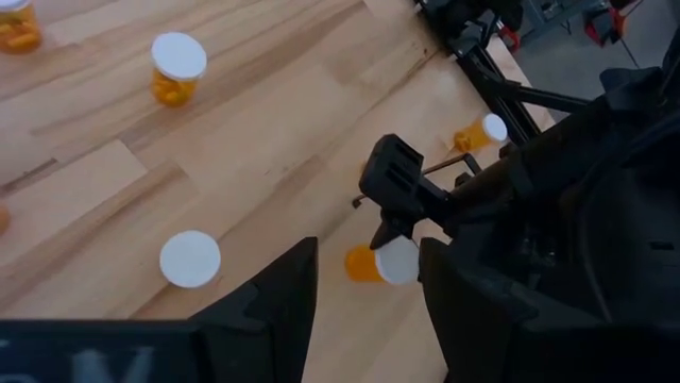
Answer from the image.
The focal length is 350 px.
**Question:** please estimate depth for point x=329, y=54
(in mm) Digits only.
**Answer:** 487

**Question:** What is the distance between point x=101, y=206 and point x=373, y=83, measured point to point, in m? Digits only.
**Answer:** 0.382

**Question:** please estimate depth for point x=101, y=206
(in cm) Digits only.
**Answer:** 30.8

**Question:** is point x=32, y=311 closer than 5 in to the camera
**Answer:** No.

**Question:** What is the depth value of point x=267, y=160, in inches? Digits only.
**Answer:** 15.8

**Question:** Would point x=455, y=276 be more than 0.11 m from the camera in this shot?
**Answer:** No.

